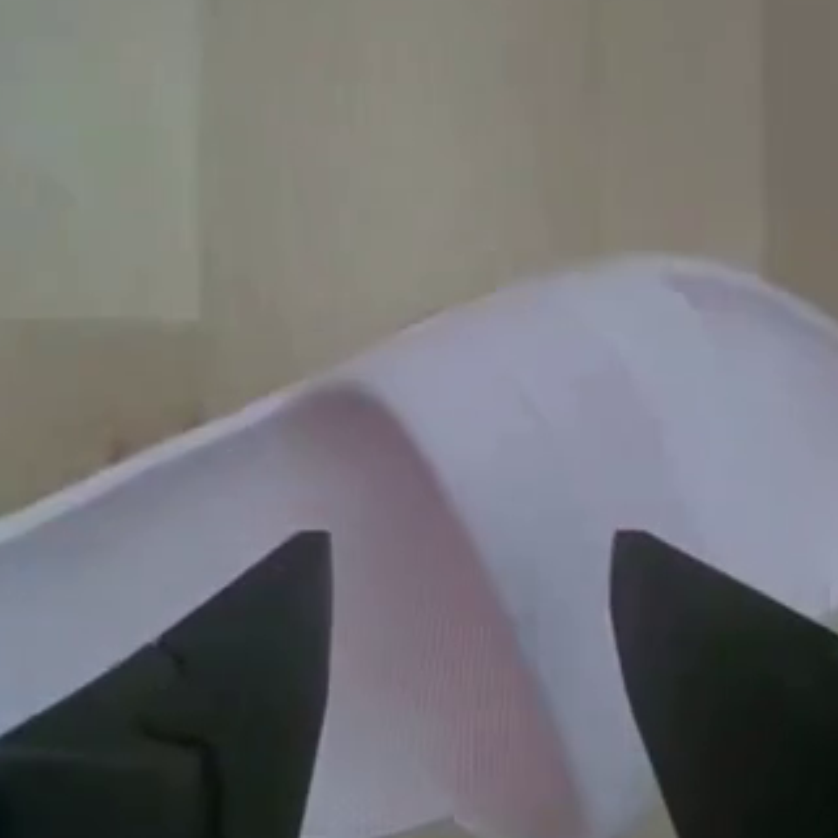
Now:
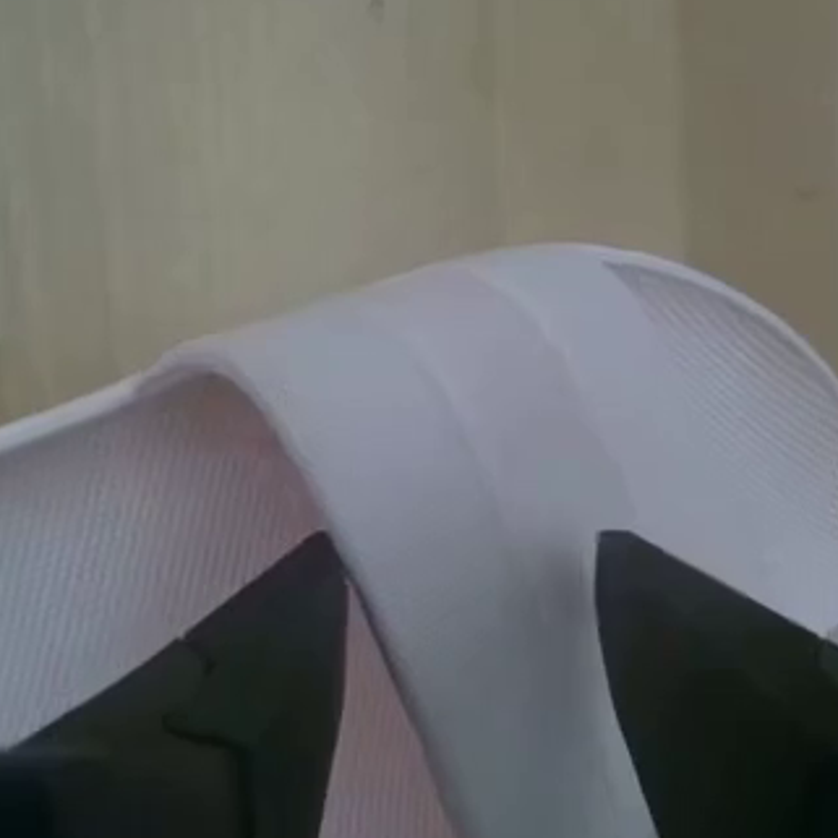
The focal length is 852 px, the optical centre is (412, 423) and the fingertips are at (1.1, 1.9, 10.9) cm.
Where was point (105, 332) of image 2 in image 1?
[285, 318]
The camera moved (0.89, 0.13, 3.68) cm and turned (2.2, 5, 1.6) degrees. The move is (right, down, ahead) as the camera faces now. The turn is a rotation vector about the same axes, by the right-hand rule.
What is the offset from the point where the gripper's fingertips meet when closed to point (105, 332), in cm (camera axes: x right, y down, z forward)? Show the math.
Match in image 1: (285, 318)
Lens distortion: small
Corrected for the turn = (285, 318) rotated by (-2.2, -5, -1.6) degrees = (206, 354)
Disparity in x = 206 − 105 = 101 px
Pixels from centre = 206 − 412 = -206 px
Depth = (focal length × move right − pixels from centre × move ahead) / disparity = (852 × 0.89 − (-206) × 3.68) / 101 = (758.28 − (-758.08)) / 101 = 1516.36 / 101 = 15.0 cm
Right of the camera = (x − centre x) × depth / focal length = (105 − 412) × 15.0 / 852 = -5.4 cm
Down from the camera = (y − centre y) × depth / focal length = (332 − 423) × 15.0 / 852 = -1.6 cm
From the fingertips = (right, down, depth) − fingertips = (-5.4, -1.6, 15.0) − (1.1, 1.9, 10.9) = (-6.5, -3.5, 4.1) cm
If I closed now, would that point be between the fingertips? no
